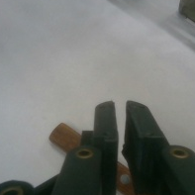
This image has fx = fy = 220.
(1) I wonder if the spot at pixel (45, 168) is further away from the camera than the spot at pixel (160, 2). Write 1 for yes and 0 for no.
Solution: 0
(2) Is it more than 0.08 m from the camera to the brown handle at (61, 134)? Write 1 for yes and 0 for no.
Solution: 1
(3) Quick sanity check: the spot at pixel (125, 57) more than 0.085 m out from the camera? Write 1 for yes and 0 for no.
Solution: 1
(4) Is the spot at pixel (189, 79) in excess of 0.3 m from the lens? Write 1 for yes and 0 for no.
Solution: 0
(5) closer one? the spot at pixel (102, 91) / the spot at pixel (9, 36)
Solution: spot at pixel (102, 91)
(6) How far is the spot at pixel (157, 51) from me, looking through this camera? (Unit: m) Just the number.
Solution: 0.19
